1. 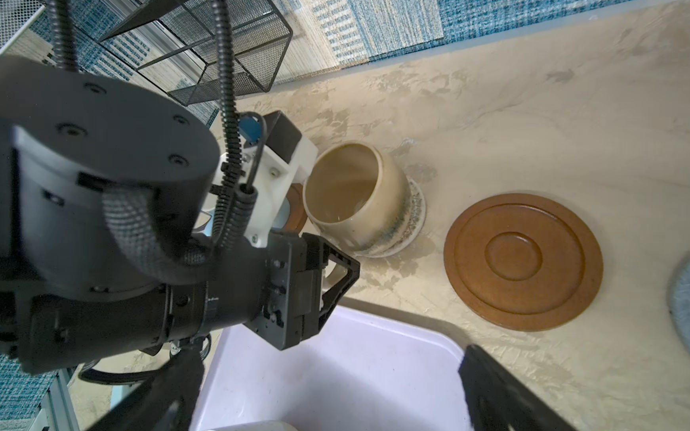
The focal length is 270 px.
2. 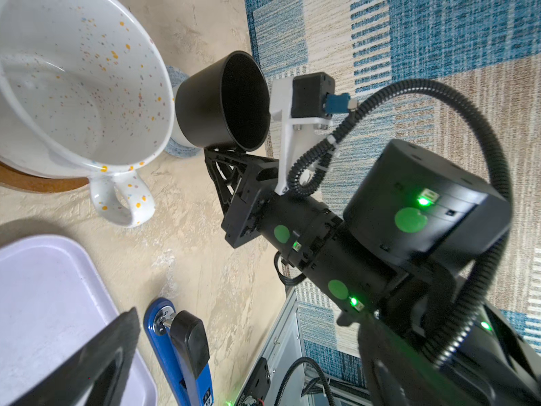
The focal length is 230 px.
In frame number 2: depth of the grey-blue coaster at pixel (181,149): 27.9 cm
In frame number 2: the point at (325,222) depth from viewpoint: 19.2 cm
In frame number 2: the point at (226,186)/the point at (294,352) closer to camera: the point at (226,186)
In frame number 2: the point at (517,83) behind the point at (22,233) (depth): 22.3 cm
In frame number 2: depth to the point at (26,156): 10.7 cm
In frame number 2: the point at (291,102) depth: 18.3 cm
